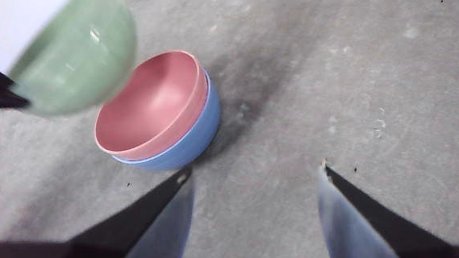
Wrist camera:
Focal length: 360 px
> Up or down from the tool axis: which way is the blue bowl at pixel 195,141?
down
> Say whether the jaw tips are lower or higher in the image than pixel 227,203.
higher
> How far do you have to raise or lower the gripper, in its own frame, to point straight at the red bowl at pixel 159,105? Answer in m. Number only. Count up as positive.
-0.109
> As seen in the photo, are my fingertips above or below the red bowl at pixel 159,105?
below
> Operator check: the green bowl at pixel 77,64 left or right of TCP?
left
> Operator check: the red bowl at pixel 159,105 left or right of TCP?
left
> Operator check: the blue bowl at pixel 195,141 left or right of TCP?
left
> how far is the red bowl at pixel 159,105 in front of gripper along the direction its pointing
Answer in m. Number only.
0.346
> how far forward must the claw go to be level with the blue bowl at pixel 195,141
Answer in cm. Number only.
23.6
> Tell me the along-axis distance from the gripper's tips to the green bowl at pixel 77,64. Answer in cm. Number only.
19.3
